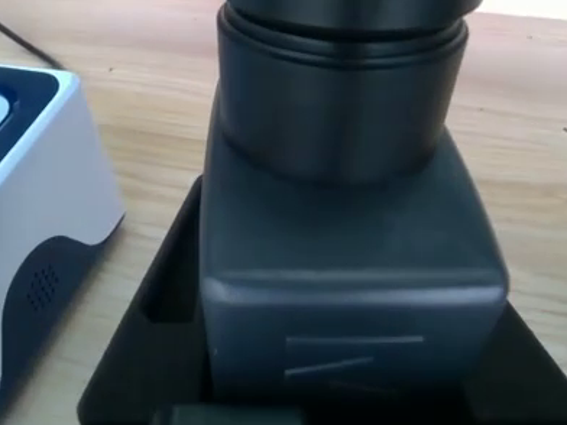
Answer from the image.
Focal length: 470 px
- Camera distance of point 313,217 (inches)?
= 2.6
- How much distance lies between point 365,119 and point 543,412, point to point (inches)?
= 1.9
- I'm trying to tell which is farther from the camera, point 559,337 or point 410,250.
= point 559,337
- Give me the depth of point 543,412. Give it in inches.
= 2.7
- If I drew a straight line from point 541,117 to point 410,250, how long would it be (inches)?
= 9.6
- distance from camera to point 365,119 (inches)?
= 2.5
